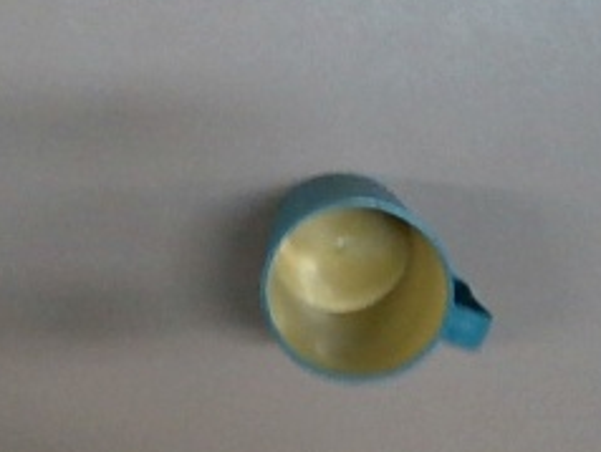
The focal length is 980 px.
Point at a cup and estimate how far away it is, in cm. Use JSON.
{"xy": [362, 291], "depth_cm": 51.1}
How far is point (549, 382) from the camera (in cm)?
52.4
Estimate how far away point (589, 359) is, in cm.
52.1
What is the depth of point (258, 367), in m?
0.53
